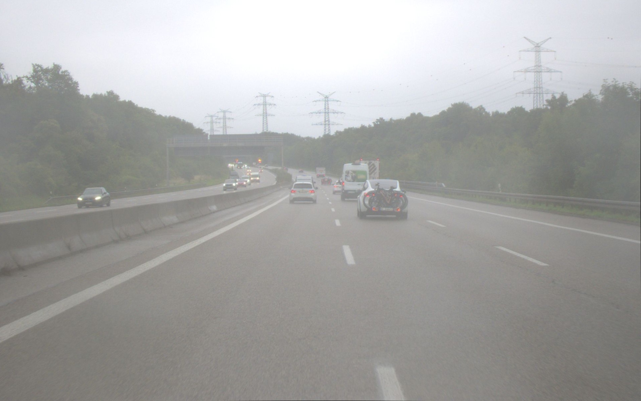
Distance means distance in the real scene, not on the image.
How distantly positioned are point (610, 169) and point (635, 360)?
5472 cm

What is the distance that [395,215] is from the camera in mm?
42888

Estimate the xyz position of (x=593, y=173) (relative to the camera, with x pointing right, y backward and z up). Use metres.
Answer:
(16.03, -66.63, 1.34)

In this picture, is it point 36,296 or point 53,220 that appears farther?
point 53,220

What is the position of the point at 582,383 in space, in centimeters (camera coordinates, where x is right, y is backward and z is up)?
(203, -880, -143)

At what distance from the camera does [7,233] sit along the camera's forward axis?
61.0 feet

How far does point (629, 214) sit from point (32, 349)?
39.4 metres

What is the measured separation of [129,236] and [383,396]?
21.2 m

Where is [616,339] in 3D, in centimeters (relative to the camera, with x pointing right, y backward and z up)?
(298, -1142, -141)

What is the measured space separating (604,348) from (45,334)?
5395 mm

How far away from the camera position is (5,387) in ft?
27.9

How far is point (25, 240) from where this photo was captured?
1972 cm

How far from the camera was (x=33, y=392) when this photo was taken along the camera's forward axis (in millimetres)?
8351

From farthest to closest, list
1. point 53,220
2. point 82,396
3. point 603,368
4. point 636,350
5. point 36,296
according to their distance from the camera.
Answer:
point 53,220
point 36,296
point 636,350
point 603,368
point 82,396

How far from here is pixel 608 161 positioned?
62117mm

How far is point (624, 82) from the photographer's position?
6265 cm

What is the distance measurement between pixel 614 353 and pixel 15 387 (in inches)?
209

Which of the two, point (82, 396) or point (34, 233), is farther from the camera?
point (34, 233)

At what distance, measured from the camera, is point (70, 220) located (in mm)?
23141

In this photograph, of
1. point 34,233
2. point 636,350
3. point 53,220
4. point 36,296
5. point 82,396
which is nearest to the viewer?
point 82,396

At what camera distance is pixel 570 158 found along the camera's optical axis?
247 ft

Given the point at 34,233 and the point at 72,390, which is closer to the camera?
the point at 72,390

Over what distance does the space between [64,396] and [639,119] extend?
5646cm
